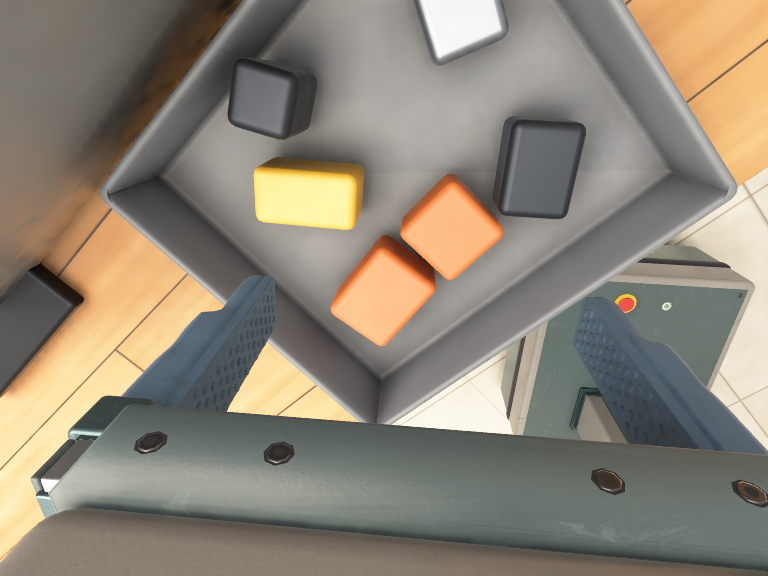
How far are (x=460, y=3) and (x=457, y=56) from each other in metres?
0.034

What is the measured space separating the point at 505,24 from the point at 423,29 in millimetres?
60

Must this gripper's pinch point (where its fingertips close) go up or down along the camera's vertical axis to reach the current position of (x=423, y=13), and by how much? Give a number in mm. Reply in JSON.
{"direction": "up", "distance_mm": 208}

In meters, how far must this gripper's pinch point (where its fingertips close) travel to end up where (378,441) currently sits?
0.094

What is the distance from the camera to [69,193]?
409 millimetres

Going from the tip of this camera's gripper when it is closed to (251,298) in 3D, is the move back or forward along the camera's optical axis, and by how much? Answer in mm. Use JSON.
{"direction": "back", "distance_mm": 18}

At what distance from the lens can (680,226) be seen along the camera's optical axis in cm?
34.2

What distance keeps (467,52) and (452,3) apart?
3.4 centimetres

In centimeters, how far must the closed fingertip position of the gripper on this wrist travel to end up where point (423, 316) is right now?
32.4

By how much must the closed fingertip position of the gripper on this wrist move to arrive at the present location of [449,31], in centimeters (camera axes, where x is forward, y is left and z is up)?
(16.1, -3.3, 19.7)

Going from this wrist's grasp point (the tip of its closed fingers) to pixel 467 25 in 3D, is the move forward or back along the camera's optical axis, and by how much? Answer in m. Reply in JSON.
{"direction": "forward", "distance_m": 0.159}

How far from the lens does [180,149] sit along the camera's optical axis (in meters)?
0.422

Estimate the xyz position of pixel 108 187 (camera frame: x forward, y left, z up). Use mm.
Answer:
(361, 226, 82)

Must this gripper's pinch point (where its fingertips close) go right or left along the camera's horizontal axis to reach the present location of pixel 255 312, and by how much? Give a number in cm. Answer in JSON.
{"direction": "left", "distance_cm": 5.6}

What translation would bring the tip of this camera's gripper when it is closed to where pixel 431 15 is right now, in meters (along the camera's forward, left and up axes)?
(0.158, -0.020, 0.206)

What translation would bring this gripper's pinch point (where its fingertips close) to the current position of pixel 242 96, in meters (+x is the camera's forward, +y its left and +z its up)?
(0.163, 0.119, 0.150)

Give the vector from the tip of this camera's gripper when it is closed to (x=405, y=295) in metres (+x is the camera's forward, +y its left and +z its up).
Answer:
(0.257, -0.006, 0.001)

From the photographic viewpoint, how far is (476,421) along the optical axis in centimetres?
149.3

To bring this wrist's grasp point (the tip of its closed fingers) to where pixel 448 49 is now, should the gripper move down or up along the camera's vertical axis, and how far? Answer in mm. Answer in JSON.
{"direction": "up", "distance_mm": 186}

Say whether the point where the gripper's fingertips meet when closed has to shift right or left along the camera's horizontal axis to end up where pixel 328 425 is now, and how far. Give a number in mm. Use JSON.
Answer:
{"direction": "left", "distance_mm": 24}
